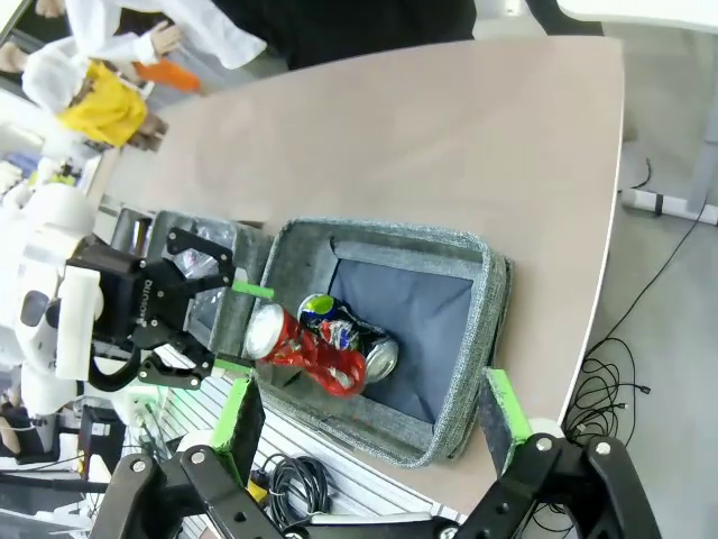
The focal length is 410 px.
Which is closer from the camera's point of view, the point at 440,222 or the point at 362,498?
the point at 440,222

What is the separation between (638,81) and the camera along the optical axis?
4.214 feet

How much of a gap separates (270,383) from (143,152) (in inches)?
90.90

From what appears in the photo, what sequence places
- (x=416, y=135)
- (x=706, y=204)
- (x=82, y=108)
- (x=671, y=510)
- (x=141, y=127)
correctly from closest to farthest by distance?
1. (x=416, y=135)
2. (x=671, y=510)
3. (x=706, y=204)
4. (x=82, y=108)
5. (x=141, y=127)

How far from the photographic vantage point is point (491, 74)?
487 millimetres

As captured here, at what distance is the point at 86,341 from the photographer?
23.4cm

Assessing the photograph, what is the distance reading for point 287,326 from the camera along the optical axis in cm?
33.6

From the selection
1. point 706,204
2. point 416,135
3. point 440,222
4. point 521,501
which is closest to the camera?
point 521,501

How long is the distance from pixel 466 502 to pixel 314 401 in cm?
22.4

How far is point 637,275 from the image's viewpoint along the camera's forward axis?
48.59 inches

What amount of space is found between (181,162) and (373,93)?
617 millimetres

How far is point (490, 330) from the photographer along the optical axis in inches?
14.38

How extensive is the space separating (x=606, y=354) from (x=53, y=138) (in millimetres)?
6330

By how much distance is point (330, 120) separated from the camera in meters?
0.656

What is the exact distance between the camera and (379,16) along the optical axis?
0.649m

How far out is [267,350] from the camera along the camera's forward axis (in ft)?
1.090

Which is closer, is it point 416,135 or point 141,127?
point 416,135

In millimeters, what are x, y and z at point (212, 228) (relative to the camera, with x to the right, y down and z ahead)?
(-260, -86, 682)

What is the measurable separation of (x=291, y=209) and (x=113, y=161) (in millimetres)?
2035

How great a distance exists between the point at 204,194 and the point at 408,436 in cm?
68.3

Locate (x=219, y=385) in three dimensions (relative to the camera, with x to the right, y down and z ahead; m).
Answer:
(-0.318, 0.244, 0.861)

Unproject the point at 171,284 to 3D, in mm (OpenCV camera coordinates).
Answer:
(-158, 6, 316)

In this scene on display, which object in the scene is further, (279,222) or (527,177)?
(279,222)
